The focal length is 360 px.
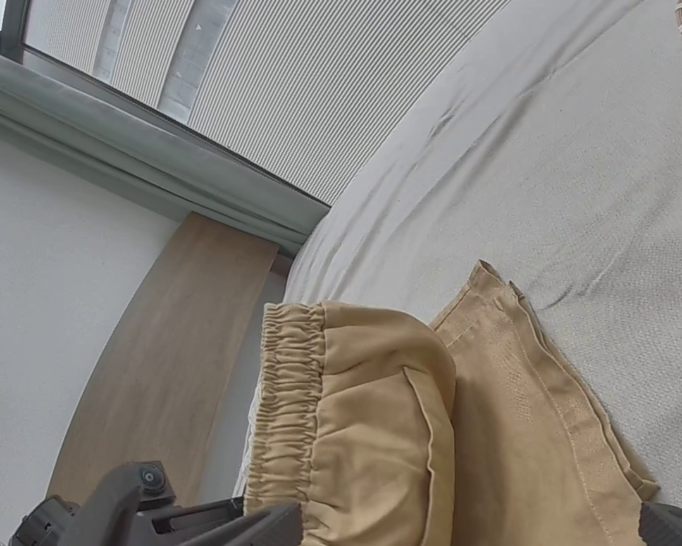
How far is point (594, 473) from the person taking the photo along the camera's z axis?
12.4cm

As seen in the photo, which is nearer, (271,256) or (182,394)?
(182,394)

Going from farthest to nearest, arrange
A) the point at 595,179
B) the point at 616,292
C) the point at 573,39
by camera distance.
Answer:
the point at 573,39
the point at 595,179
the point at 616,292

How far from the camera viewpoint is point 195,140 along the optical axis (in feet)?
4.463

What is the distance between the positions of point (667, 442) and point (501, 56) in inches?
26.38

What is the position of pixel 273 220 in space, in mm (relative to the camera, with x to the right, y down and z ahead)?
(-264, -199, 1470)

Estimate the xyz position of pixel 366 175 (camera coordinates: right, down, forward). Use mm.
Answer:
(67, -289, 1095)

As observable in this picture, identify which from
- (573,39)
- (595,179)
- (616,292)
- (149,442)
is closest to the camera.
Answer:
(616,292)

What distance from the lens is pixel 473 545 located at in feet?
0.568

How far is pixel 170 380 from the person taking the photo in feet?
3.543

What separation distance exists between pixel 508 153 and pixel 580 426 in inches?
12.35

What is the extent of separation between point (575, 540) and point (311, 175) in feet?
4.721

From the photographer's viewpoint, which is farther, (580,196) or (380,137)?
(380,137)

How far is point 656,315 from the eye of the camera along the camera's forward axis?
0.459 ft

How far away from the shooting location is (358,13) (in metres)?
1.039

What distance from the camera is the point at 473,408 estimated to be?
23.3 cm

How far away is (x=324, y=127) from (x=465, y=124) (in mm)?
855

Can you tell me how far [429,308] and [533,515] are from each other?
9.78 inches

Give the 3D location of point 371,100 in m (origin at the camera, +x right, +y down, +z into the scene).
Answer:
(0.076, -0.578, 1.206)

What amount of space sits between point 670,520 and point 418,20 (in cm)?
127.7

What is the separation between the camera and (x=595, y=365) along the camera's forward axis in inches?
6.51

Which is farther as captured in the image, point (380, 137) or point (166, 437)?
point (380, 137)

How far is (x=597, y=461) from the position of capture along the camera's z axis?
12.6 centimetres
